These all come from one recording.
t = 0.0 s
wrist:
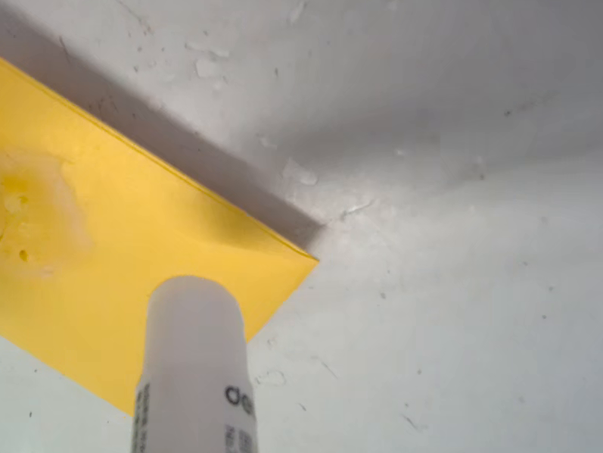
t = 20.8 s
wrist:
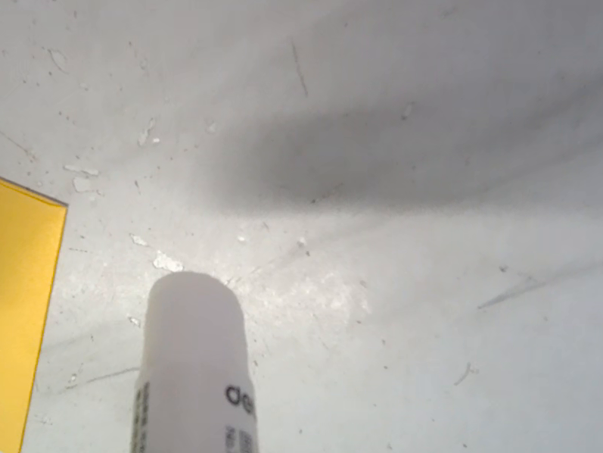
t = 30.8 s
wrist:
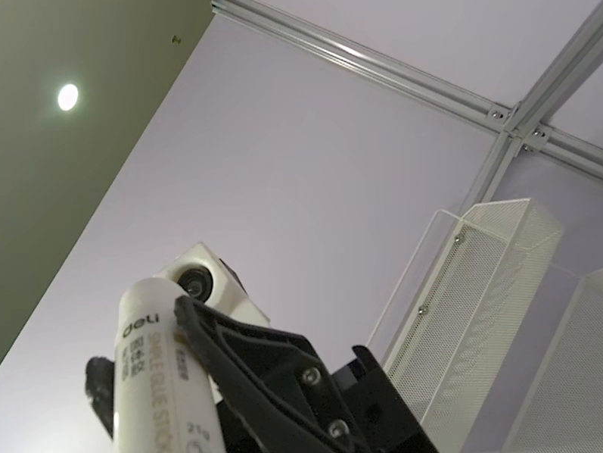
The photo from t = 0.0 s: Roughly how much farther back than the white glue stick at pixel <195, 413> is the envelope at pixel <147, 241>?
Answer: 6 centimetres
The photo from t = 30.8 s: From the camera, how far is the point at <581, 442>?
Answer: 74 centimetres
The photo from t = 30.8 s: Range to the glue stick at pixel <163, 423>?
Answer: 10 centimetres
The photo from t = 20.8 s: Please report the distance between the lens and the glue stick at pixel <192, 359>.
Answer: 9 centimetres
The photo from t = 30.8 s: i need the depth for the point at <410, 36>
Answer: 84 centimetres
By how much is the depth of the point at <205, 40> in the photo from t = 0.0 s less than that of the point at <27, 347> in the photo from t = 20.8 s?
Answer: 4 centimetres
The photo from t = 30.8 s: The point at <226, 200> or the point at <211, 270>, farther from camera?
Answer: the point at <226, 200>
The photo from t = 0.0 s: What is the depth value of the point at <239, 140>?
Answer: 14 centimetres
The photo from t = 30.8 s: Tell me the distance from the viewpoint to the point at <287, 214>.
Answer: 87 centimetres
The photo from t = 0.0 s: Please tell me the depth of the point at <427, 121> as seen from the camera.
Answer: 13 centimetres
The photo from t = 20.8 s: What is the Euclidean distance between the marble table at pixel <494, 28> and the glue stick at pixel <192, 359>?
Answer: 10 centimetres
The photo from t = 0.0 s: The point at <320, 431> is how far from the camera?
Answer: 19 centimetres
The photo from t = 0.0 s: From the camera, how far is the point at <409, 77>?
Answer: 13 centimetres
